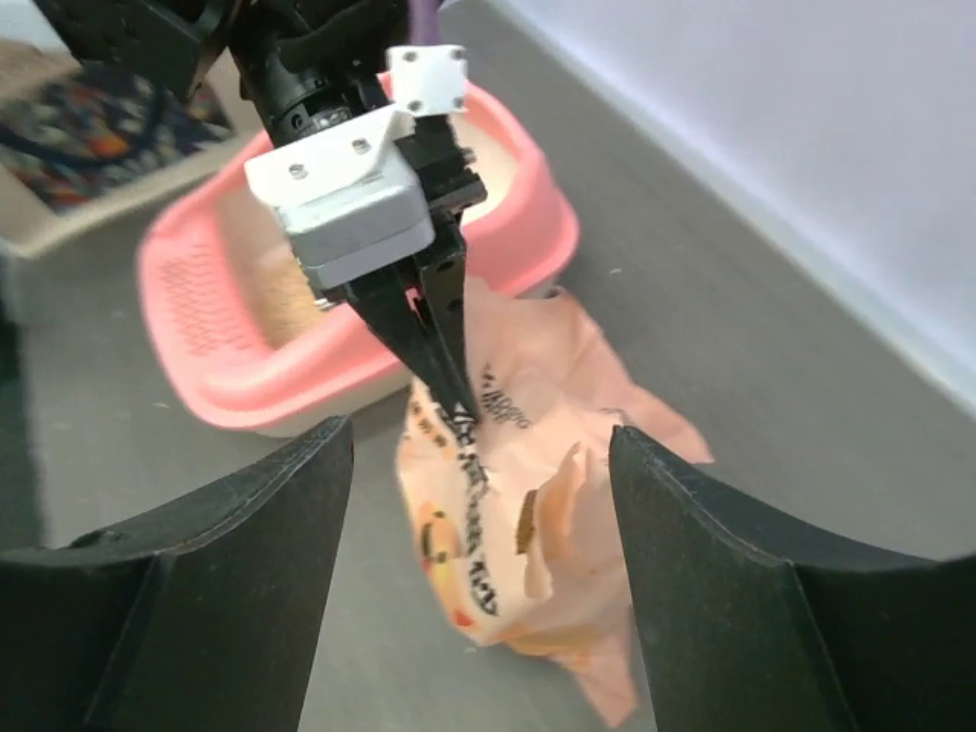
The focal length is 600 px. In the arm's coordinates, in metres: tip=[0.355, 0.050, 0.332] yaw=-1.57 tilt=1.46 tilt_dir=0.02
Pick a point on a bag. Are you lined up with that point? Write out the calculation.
Bag: at (507, 496)
Spot straight below the gripper: (507, 573)
Gap right in the picture ≈ 0.001 m
Gap up in the picture ≈ 0.032 m
Picture right, in the arm's axes = (cos(yaw), sin(yaw)) = (cos(-1.57), sin(-1.57)) = (0.001, -1.000)
Picture up, in the arm's axes = (-sin(yaw), cos(yaw)) = (1.000, 0.001)
Move = gap right × picture right + gap up × picture up = 0.001 × (0.001, -1.000) + 0.032 × (1.000, 0.001) = (0.032, -0.001) m
Goal = tip + move = (0.355, 0.050) + (0.032, -0.001) = (0.387, 0.049) m
Length of the move = √(0.032² + (-0.001)²) = 0.032 m
Lined up (within 0.02 m)? 0.032 ≥ 0.02, so no
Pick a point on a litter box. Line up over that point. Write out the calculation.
Litter box: at (255, 362)
Spot straight below the gripper: (507, 573)
Gap right in the picture ≈ -0.193 m
Gap up in the picture ≈ 0.179 m
Picture right, in the arm's axes = (cos(yaw), sin(yaw)) = (cos(-1.57), sin(-1.57)) = (0.001, -1.000)
Picture up, in the arm's axes = (-sin(yaw), cos(yaw)) = (1.000, 0.001)
Move = gap right × picture right + gap up × picture up = -0.193 × (0.001, -1.000) + 0.179 × (1.000, 0.001) = (0.179, 0.193) m
Goal = tip + move = (0.355, 0.050) + (0.179, 0.193) = (0.534, 0.243) m
Length of the move = √(0.179² + 0.193²) = 0.263 m
Lined up before the move (within 0.02 m)? 0.263 ≥ 0.02, so no
